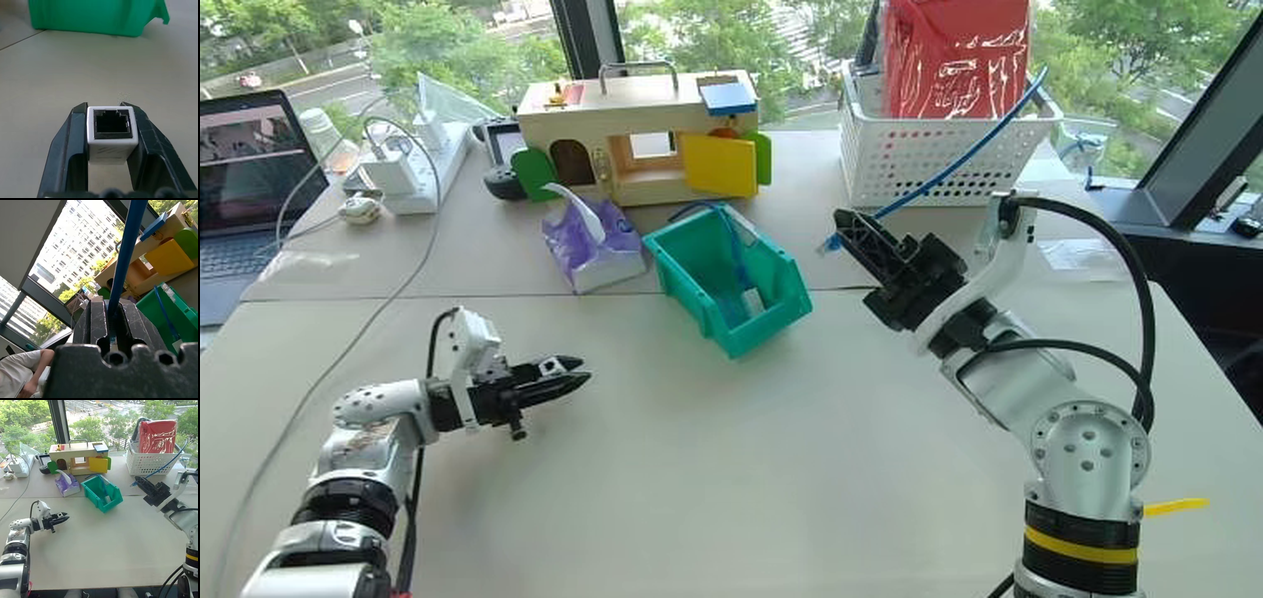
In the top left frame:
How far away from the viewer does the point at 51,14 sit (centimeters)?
18.1
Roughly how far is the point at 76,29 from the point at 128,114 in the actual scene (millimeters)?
160
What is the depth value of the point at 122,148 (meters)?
0.068
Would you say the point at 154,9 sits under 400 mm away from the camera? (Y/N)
Y.
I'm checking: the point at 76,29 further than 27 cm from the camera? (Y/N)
N.
